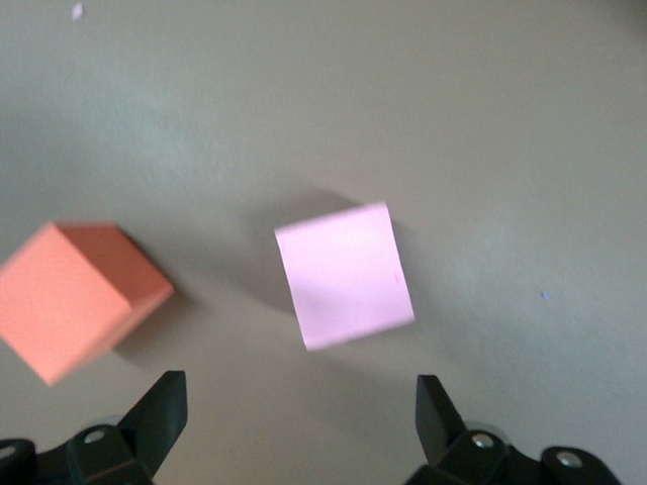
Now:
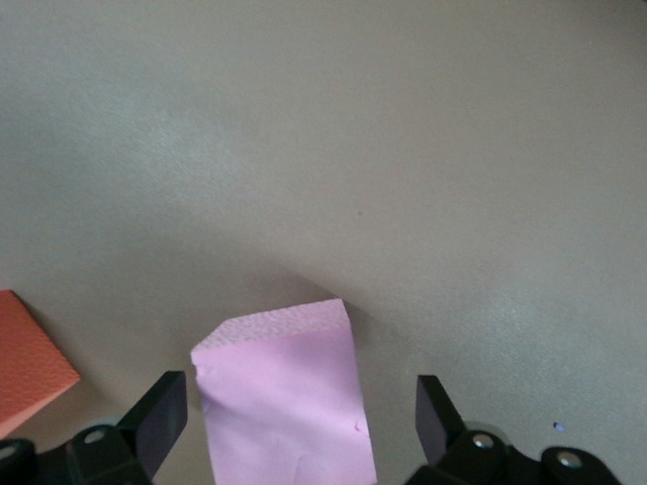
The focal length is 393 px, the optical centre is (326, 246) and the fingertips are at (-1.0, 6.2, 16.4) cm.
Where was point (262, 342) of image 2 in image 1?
[325, 224]
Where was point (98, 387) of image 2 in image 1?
[190, 295]
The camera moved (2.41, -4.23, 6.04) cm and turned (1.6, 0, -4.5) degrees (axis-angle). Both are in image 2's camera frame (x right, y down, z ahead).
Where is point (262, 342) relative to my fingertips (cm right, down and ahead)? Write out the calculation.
Same point in image 1: (325, 224)
Lens distortion: small
Without the rotation = (325, 224) rotated by (-1.6, 0, 4.5) degrees = (326, 235)
Parallax in y = 235 - 342 = -107 px
Pixels from centre = 235 - 246 = -11 px
Depth = (focal length * move down - pixels from centre * move ahead) / parallax = (393 * (-4.23) - (-11) * 6.04) / (-107) = (-1662.39 - (-66.44)) / (-107) = -1595.95 / (-107) = 14.9 cm
Right of the camera = (x - centre x) * depth / focal length = (262 - 326) * 14.9 / 393 = -2.4 cm
Down from the camera = (y - centre y) * depth / focal length = (342 - 246) * 14.9 / 393 = 3.6 cm
Offset = (right, down, depth) - fingertips = (-2.4, 3.6, 14.9) - (-1.0, 6.2, 16.4) = (-1.4, -2.6, -1.5) cm
If I closed now, would that point be between the fingertips? no
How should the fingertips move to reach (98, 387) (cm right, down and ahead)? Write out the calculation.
Same point in image 1: (190, 295)
Lens distortion: small
Without the rotation = (190, 295) rotated by (-1.6, 0, 4.5) degrees = (186, 295)
Parallax in y = 295 - 387 = -92 px
Pixels from centre = 295 - 246 = 49 px
Depth = (focal length * move down - pixels from centre * move ahead) / parallax = (393 * (-4.23) - 49 * 6.04) / (-92) = (-1662.39 - 295.96) / (-92) = -1958.35 / (-92) = 21.3 cm
Right of the camera: about -12.5 cm
Down from the camera: about 7.7 cm
Offset = (right, down, depth) - fingertips = (-12.5, 7.7, 21.3) - (-1.0, 6.2, 16.4) = (-11.5, 1.5, 4.9) cm
If I closed now, would that point be between the fingertips? no
